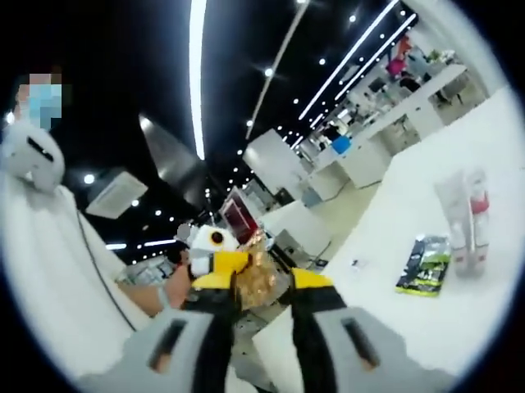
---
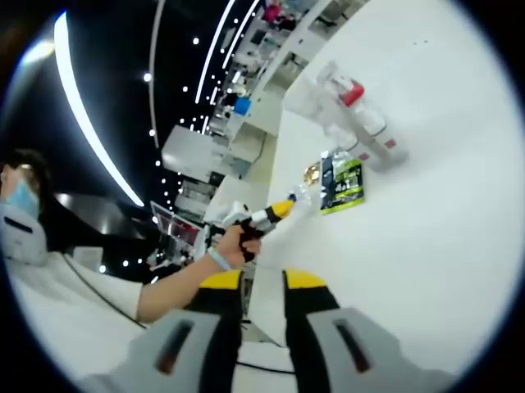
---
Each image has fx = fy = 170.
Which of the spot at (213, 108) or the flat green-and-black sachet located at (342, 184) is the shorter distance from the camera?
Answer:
flat green-and-black sachet located at (342, 184)
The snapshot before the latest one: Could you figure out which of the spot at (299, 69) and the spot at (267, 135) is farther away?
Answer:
spot at (267, 135)
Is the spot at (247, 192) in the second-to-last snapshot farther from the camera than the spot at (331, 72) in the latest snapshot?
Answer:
Yes.
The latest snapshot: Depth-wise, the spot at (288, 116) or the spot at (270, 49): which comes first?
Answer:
spot at (288, 116)
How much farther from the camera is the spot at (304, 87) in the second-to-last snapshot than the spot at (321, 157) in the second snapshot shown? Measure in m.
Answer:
3.50
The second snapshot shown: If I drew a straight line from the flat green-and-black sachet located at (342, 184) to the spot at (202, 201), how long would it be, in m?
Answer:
5.14
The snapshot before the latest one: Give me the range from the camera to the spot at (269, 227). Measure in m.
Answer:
1.99
